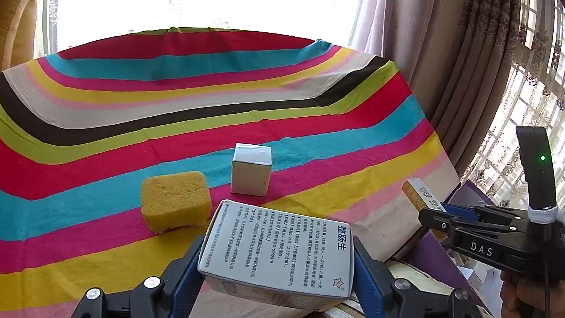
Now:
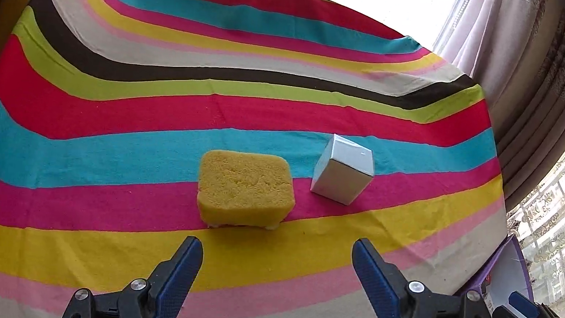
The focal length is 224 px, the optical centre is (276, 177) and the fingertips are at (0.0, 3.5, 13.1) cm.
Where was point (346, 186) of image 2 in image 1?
[255, 180]
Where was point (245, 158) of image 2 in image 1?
[171, 178]
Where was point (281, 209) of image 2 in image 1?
[201, 206]
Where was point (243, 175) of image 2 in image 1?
[171, 189]
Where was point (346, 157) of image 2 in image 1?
[246, 157]
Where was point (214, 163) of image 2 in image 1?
[150, 186]
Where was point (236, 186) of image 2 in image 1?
[166, 197]
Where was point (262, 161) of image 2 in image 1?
[184, 177]
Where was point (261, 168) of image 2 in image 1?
[183, 181]
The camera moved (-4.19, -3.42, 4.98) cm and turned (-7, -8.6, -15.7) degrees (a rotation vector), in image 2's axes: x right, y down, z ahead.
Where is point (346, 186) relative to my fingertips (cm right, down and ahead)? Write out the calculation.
Same point in image 1: (255, 180)
Lens distortion: small
Without the rotation = (255, 180) rotated by (7, 8.6, 15.7) degrees = (292, 152)
Parallax in x = 292 - 346 = -54 px
Pixels from centre = 292 - 276 = 16 px
Depth = (focal length * move right - pixels from centre * move ahead) / parallax = (224 * (-4.19) - 16 * 4.98) / (-54) = (-938.56 - 79.68) / (-54) = -1018.24 / (-54) = 18.9 cm
Right of the camera ~ 6.2 cm
Down from the camera ~ 0.8 cm
From the fingertips = (right, down, depth) - fingertips = (6.2, 0.8, 18.9) - (0.0, 3.5, 13.1) = (6.2, -2.7, 5.8) cm
Would closing now pinch that exact spot? no
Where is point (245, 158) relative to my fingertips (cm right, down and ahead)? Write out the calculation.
Same point in image 1: (171, 178)
Lens distortion: too large to triangulate
Depth by eye ~ 16.0 cm
Right of the camera = (x - centre x) * depth / focal length = (245 - 276) * 16.0 / 224 = -2.2 cm
Down from the camera = (y - centre y) * depth / focal length = (158 - 177) * 16.0 / 224 = -1.4 cm
From the fingertips = (right, down, depth) - fingertips = (-2.2, -1.4, 16.0) - (0.0, 3.5, 13.1) = (-2.2, -4.9, 2.9) cm
Would closing now pinch that exact spot? no
